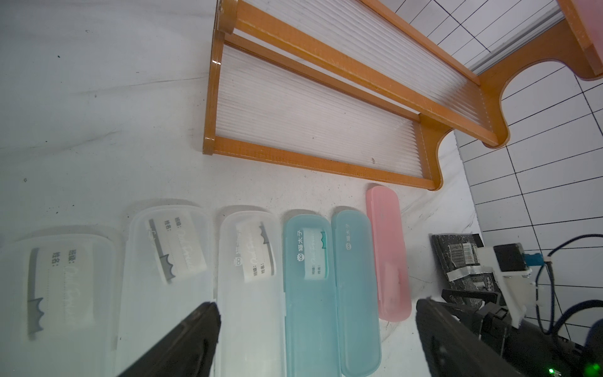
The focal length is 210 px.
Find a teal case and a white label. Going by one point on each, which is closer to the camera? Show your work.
Teal case: pixel (311, 293), depth ~ 28.7 cm
White label: pixel (181, 259), depth ~ 23.0 cm
Comparison: 23.0 < 28.7
Closer: white label
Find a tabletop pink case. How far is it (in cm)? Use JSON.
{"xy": [382, 198], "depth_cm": 42.0}
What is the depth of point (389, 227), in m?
0.415
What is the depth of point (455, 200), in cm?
58.7
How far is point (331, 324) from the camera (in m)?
0.288
